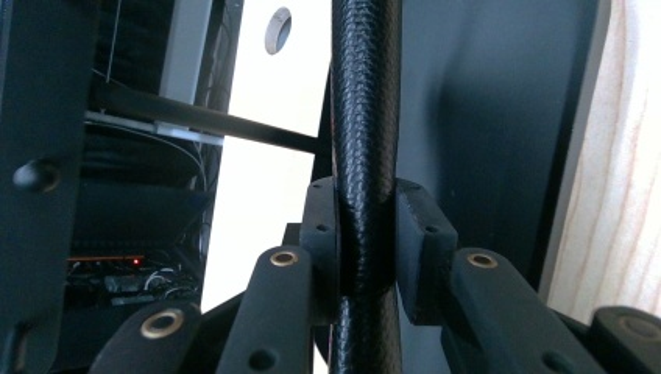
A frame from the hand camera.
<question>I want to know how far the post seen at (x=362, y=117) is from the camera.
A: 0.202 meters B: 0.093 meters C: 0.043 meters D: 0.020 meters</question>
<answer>B</answer>
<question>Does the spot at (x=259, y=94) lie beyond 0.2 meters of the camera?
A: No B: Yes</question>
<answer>B</answer>
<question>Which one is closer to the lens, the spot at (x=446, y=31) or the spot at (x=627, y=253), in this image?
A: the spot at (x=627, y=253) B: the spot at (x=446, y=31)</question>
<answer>A</answer>
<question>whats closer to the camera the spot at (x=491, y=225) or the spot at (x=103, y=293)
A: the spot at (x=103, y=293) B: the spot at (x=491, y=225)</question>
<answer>B</answer>
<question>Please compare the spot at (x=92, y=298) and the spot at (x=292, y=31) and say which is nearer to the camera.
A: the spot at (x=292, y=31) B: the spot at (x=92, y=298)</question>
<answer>A</answer>
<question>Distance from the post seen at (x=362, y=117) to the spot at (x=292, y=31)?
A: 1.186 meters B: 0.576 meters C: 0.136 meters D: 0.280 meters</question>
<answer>D</answer>
